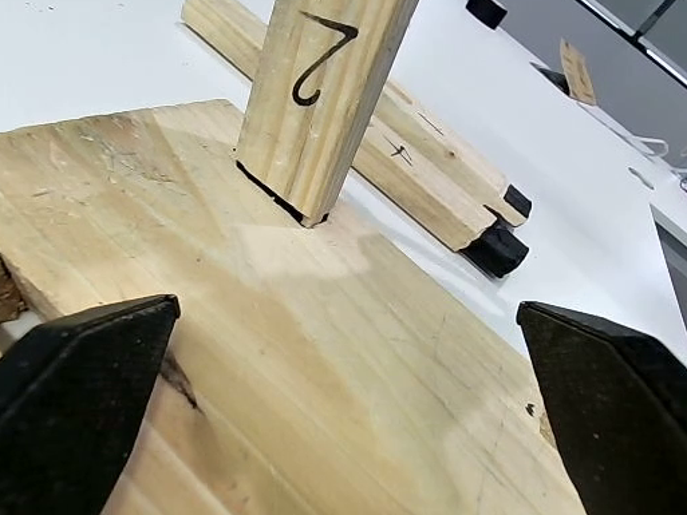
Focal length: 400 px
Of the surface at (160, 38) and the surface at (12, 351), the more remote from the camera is the surface at (160, 38).
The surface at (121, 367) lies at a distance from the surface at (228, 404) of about one inch.
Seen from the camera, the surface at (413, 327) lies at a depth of six inches.
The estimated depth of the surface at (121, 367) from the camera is three inches.
